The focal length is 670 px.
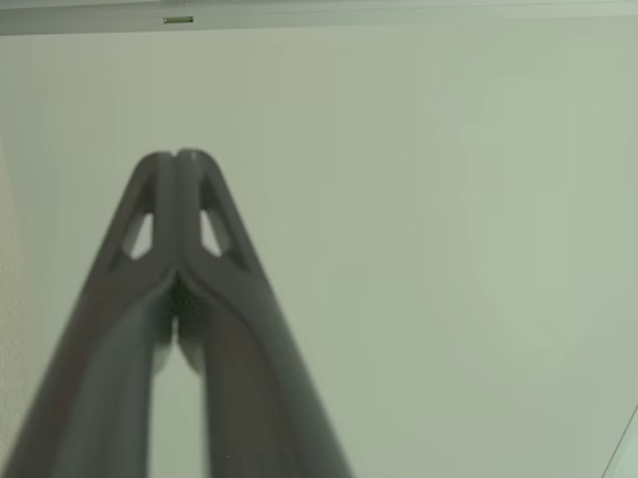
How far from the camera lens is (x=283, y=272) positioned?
3.184 feet

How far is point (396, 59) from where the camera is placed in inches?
31.12

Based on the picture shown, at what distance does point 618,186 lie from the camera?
94.8 cm

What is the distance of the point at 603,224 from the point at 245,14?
0.561 m

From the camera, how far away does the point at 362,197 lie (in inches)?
35.78

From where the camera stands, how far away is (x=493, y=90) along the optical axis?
83.7cm

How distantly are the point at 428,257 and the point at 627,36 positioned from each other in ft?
1.192

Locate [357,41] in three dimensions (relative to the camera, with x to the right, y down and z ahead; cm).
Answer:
(4.5, -22.5, 76.9)

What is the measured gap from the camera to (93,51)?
73.2 centimetres

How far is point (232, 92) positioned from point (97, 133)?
18.1cm

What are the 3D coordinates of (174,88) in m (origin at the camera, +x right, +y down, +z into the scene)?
(-0.170, -0.180, 0.774)

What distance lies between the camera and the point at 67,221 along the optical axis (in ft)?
2.870

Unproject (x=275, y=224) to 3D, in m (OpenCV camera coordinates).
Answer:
(-0.059, -0.020, 0.921)

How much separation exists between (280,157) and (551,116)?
32.4cm

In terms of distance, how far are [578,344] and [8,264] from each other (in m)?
0.914

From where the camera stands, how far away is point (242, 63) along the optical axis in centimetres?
76.5

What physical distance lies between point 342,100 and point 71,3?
0.341 metres

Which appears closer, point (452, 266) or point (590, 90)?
point (590, 90)

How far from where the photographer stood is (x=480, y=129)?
867 millimetres
